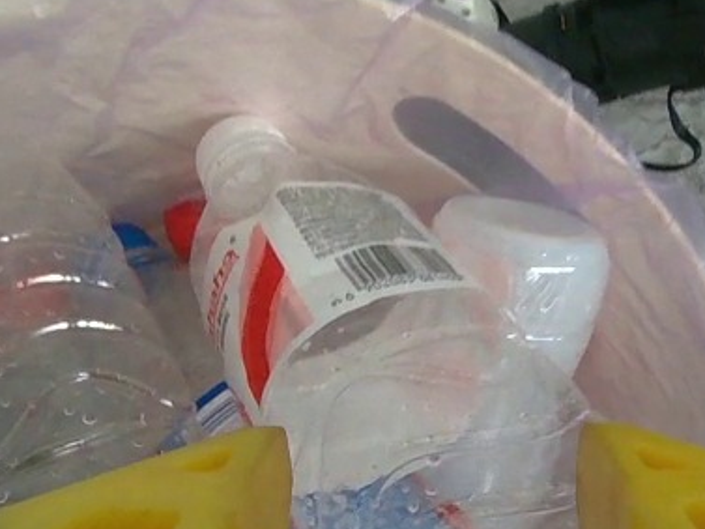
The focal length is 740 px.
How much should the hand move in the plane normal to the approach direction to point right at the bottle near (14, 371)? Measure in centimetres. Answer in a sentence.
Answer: To center the bottle near (14, 371) on the tool axis, the gripper moves 9.4 cm left and 3.6 cm down.
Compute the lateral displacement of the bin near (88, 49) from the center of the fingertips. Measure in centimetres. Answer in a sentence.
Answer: The side offset from the fingertips to the bin near (88, 49) works out to 9.4 cm left.
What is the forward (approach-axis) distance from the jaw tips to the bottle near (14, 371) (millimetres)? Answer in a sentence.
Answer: Along where the gripper points, the separation between its tips and the bottle near (14, 371) is 61 mm.
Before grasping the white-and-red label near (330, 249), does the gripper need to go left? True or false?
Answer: true
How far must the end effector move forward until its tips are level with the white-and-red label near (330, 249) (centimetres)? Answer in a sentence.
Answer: Looking down the gripper's axis, the fingertips are behind the white-and-red label near (330, 249) by 7.5 cm.
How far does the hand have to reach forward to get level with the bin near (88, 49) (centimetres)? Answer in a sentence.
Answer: Looking down the gripper's axis, the fingertips are behind the bin near (88, 49) by 12.7 cm.
